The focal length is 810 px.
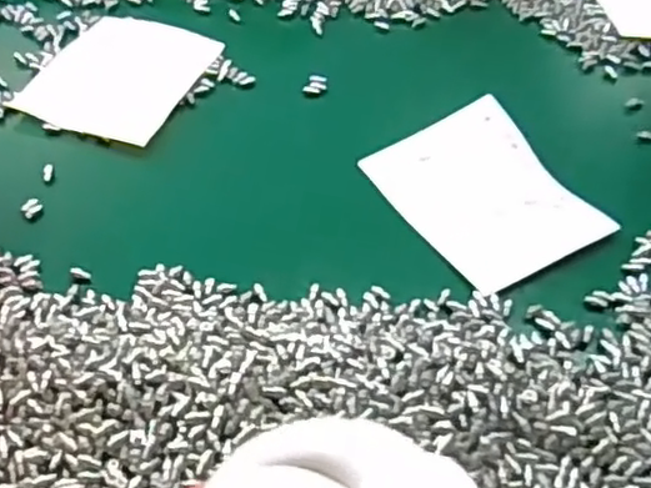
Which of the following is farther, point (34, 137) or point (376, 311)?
point (34, 137)

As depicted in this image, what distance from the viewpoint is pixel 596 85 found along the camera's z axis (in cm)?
52.3

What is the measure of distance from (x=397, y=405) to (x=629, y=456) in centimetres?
10.0

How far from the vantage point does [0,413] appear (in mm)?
325

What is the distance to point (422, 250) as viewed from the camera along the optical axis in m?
0.42

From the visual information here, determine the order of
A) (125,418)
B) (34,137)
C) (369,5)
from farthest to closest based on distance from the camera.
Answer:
(369,5) > (34,137) > (125,418)

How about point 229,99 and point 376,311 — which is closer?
point 376,311

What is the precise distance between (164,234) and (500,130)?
0.20m

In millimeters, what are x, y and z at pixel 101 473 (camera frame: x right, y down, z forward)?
(-88, 90, 312)

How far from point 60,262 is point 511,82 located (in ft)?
0.97

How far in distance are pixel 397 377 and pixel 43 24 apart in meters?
0.34

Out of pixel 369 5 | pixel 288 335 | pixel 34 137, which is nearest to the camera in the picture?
pixel 288 335

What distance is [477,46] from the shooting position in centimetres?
53.8

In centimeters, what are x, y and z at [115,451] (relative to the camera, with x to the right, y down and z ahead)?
(-8.4, 8.3, 31.6)

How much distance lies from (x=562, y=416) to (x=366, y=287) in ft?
0.35

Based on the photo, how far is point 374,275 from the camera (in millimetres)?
403

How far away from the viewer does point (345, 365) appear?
34.9cm

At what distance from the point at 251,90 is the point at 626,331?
24.9 cm

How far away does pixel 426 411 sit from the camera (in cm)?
33.9

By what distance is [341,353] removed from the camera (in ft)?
1.16

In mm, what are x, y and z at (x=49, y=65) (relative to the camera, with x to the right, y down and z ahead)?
(-172, -111, 488)

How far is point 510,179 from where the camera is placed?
1.492ft

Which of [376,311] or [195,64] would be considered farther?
[195,64]
